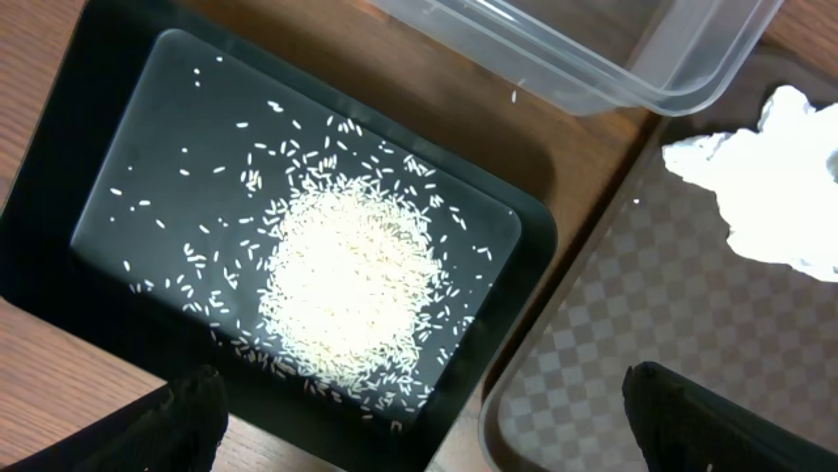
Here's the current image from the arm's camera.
<question>In the picture, do the jaws of the gripper sit to the left or to the right of the tissue?</question>
<answer>left</answer>
<question>From the shallow black tray located at [71, 295], which vertical direction in the image leads to the tissue? Say up or down.</question>
<answer>up</answer>
<question>Horizontally in the photo, is the path from the tissue to the shallow black tray located at [71, 295] to the right or to the left?</question>
<answer>left</answer>
